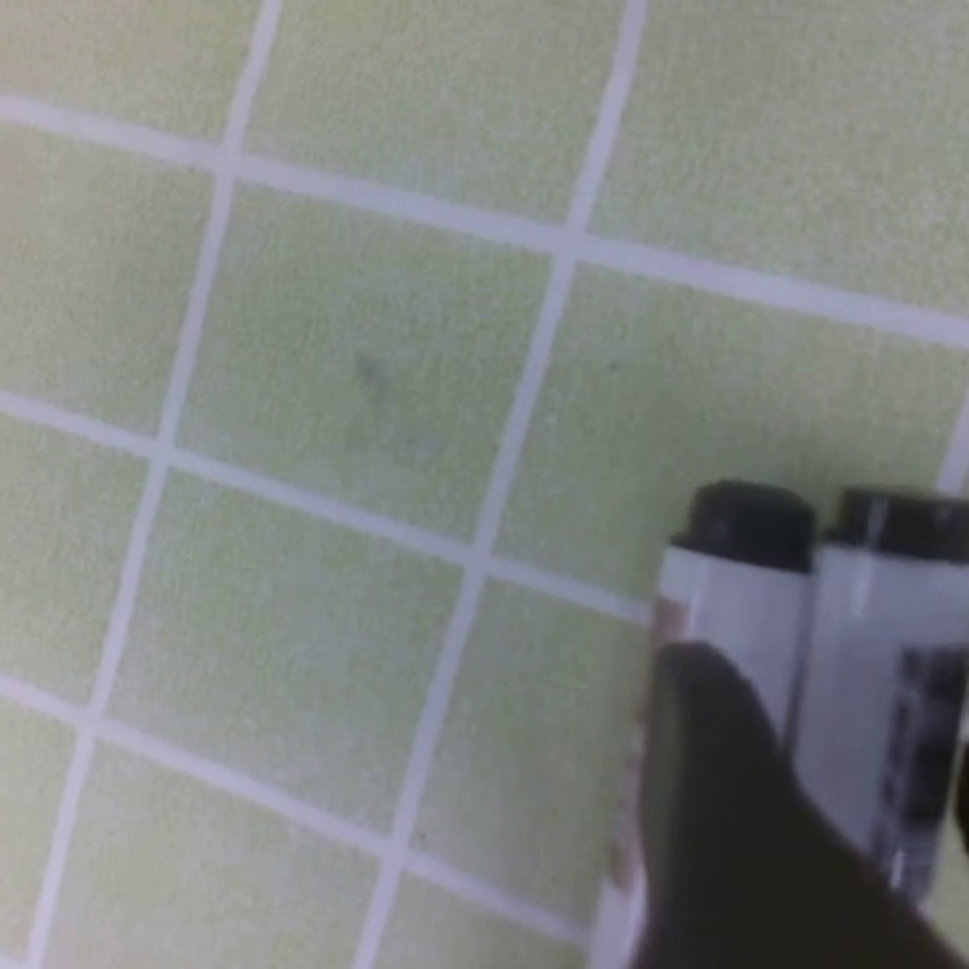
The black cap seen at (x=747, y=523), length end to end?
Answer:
13 mm
